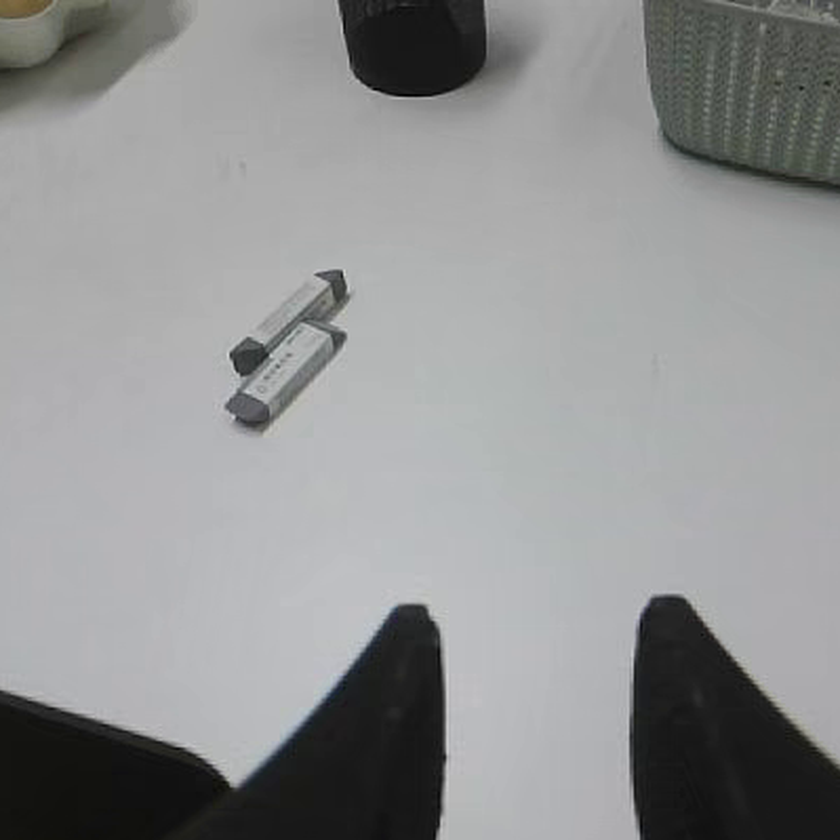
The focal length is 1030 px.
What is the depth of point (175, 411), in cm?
40.6
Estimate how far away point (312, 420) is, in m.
0.404
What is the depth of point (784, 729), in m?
0.090
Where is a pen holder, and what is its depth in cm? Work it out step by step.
Pixel: (411, 47)
Endpoints: (348, 48), (485, 48)
Size in the image = 485 − 348 = 137 px
True size ≈ 7.0 cm
Distance from the camera = focal length × true size ÷ size in the image = 1030 × 7.0 ÷ 137 = 52.6 cm
